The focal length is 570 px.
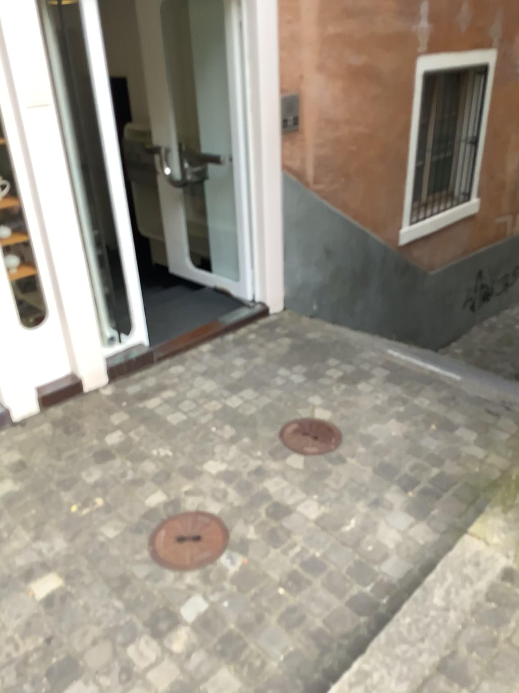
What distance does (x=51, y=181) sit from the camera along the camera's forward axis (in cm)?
265

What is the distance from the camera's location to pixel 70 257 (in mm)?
2805

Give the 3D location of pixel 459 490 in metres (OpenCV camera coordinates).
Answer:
(0.85, 0.64, 2.40)

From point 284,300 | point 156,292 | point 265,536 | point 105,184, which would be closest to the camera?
point 265,536

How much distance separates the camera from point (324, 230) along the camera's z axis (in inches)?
165

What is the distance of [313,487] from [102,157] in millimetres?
1954

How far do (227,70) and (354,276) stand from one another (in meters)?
1.93

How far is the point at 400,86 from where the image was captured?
4.40 meters

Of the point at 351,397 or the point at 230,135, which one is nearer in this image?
the point at 351,397

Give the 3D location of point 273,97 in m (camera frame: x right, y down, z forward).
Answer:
(0.09, -1.46, 3.43)

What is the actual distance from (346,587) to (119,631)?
0.77 meters

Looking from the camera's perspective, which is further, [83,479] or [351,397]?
[351,397]

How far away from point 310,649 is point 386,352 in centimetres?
213

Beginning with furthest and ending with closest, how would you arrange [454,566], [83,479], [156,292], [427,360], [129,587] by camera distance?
[156,292], [427,360], [83,479], [129,587], [454,566]

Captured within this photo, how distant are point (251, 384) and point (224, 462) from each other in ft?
2.35

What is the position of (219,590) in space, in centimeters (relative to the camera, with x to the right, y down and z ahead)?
(-14, 87, 196)

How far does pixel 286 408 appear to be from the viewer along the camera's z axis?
3.01 m

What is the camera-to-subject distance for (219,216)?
412cm

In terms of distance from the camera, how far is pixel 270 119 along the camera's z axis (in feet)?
11.4

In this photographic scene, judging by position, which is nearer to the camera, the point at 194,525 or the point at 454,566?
the point at 454,566

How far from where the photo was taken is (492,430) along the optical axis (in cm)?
281

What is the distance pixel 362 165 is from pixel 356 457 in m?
2.56

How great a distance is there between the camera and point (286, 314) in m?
4.14
